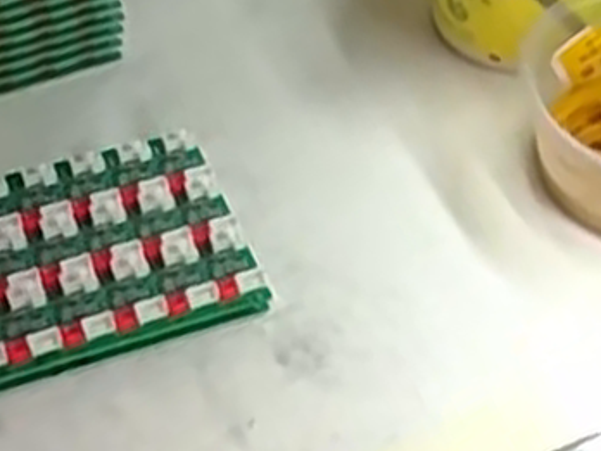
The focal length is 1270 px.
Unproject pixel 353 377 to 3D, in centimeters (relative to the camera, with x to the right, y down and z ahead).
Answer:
(2.2, 6.2, 52.6)

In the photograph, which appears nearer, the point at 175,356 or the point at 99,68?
the point at 175,356

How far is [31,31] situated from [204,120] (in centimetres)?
9.3

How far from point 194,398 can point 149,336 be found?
33 millimetres

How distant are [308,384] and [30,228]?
140mm

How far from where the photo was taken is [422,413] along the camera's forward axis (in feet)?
1.687

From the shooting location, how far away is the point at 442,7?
650mm

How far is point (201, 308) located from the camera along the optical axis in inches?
21.01

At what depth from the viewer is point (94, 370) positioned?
524 mm

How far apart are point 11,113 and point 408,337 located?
0.231 m

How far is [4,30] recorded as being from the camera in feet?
2.015

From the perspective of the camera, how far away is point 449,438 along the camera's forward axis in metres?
0.506

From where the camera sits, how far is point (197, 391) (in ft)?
1.707

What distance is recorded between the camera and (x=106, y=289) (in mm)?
536

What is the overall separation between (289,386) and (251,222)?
87 millimetres

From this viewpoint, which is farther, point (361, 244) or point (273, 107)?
point (273, 107)

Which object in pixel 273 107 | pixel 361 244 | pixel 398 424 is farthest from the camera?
pixel 273 107

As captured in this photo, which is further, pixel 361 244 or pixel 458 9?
pixel 458 9

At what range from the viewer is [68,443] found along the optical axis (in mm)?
502

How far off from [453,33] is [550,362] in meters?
0.208

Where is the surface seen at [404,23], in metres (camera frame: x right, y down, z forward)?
(0.057, -0.109, 0.684)

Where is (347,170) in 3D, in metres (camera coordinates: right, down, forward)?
(0.023, -0.027, 0.611)

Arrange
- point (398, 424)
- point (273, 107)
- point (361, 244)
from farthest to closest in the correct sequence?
point (273, 107) → point (361, 244) → point (398, 424)
